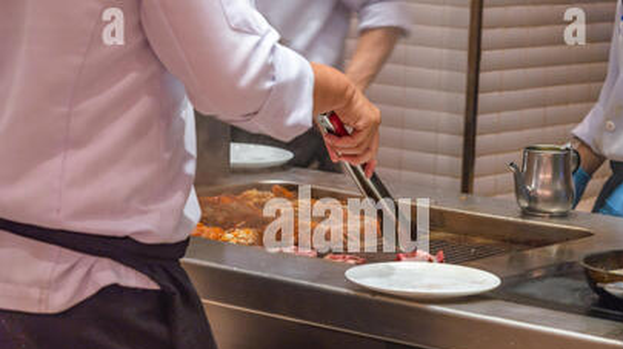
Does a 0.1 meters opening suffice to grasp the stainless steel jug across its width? no
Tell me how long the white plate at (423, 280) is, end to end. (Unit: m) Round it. 0.3
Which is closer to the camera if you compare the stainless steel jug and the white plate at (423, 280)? white plate
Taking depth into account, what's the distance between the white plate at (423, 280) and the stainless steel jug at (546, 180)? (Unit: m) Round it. 0.6
